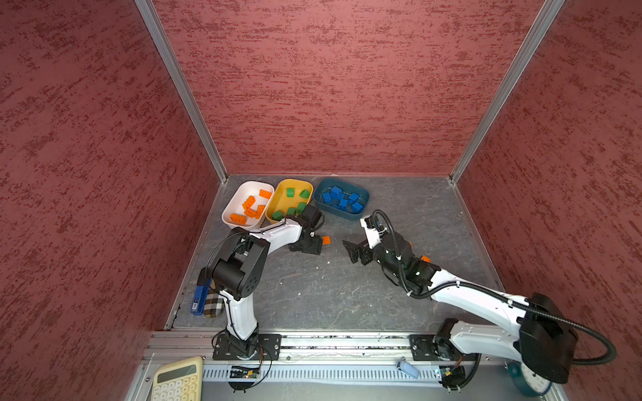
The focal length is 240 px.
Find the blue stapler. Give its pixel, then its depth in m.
(199, 297), 0.822 m
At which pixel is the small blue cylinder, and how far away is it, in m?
(403, 365), 0.694 m
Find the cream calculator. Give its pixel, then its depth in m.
(180, 380), 0.690 m
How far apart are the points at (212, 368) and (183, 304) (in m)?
0.25
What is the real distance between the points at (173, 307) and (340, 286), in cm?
61.8
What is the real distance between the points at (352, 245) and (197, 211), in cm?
73.6
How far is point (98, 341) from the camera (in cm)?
59.7
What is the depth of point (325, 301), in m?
0.85
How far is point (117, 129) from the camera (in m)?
0.65
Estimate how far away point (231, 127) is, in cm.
106.2
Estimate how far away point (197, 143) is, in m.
1.05
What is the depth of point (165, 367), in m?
0.72
